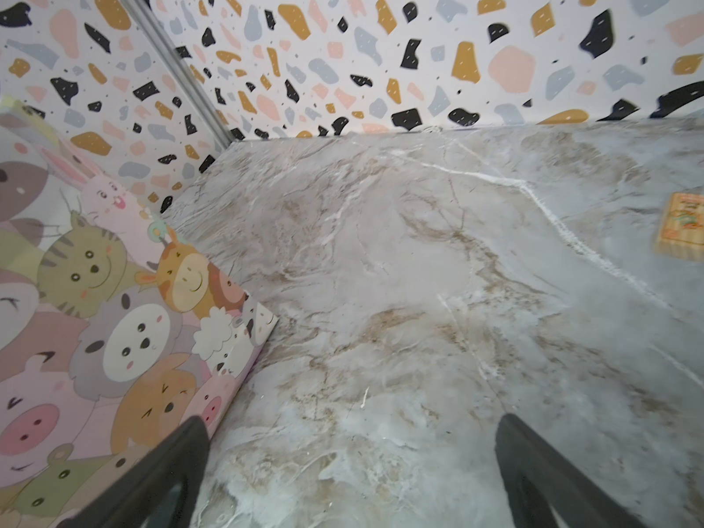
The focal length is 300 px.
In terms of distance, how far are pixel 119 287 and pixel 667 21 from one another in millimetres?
556

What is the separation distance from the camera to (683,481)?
0.17 meters

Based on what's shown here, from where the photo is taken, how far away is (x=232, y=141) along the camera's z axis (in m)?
0.78

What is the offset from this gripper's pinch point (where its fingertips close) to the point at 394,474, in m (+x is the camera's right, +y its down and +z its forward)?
(0.033, 0.098, 0.128)

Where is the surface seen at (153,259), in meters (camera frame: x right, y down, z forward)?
(-0.146, -0.003, 0.218)

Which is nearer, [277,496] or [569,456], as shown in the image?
[569,456]

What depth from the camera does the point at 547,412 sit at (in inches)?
8.33

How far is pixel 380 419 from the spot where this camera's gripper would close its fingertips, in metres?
0.17

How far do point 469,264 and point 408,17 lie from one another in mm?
347

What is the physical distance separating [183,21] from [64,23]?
0.20 meters

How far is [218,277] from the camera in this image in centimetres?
27.5

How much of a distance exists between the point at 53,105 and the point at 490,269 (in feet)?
2.62

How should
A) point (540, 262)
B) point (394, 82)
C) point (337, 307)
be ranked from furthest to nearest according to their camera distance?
point (394, 82) → point (337, 307) → point (540, 262)

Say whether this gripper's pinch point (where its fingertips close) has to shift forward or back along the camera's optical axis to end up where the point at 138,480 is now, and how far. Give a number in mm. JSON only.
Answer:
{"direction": "back", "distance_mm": 27}

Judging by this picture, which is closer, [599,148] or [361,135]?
[599,148]

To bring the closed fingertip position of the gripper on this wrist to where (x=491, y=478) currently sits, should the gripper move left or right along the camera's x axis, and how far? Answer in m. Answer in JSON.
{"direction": "right", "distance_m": 0.096}

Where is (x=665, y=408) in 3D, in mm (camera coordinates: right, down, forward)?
(205, 88, 192)

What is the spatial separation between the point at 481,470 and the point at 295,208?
1.325 feet

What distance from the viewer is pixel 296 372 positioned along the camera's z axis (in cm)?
30.4

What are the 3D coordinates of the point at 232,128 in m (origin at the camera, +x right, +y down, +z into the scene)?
(-0.318, -0.339, 0.789)

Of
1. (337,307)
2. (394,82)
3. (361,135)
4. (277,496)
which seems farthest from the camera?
(361,135)

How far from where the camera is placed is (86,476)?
18.7 centimetres

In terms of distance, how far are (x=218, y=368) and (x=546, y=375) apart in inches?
10.74

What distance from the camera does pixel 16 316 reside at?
0.15m

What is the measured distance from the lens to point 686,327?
0.698 feet

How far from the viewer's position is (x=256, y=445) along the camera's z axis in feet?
0.90

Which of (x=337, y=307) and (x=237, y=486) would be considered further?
(x=337, y=307)
